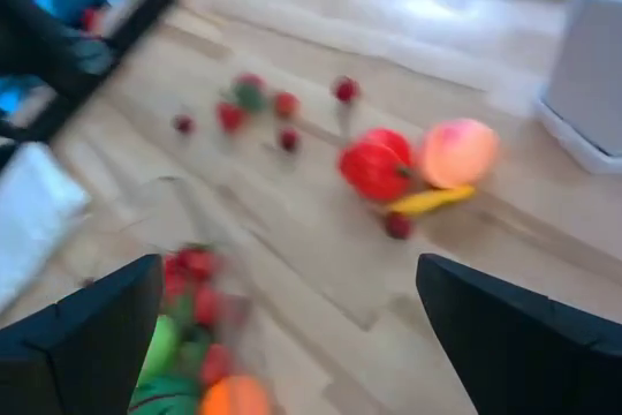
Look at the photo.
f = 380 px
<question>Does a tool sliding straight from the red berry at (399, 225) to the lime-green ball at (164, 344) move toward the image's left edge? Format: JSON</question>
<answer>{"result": "yes"}</answer>
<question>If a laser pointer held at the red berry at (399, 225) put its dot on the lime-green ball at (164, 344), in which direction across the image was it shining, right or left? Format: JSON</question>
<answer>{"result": "left"}</answer>
